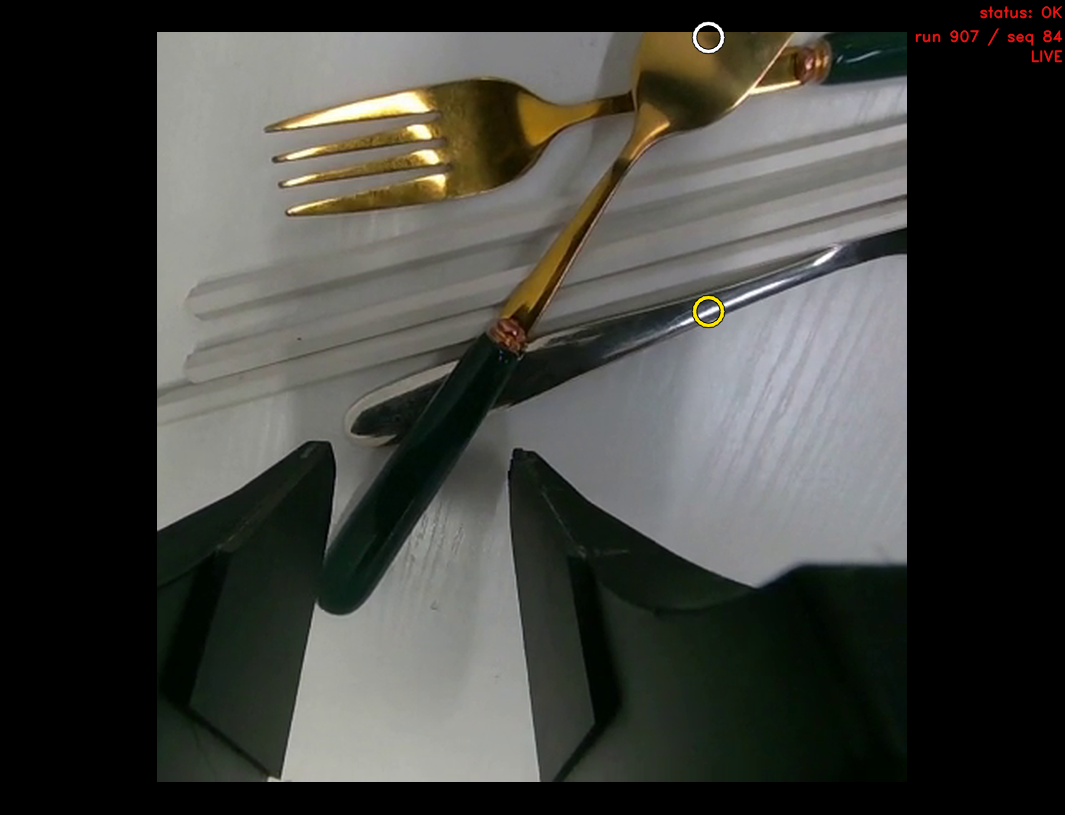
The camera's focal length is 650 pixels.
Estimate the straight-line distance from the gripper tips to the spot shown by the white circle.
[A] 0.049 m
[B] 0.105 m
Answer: [B] 0.105 m
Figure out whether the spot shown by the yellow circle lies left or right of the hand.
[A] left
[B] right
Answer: [B] right
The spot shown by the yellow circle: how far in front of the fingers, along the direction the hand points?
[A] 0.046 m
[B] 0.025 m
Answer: [B] 0.025 m
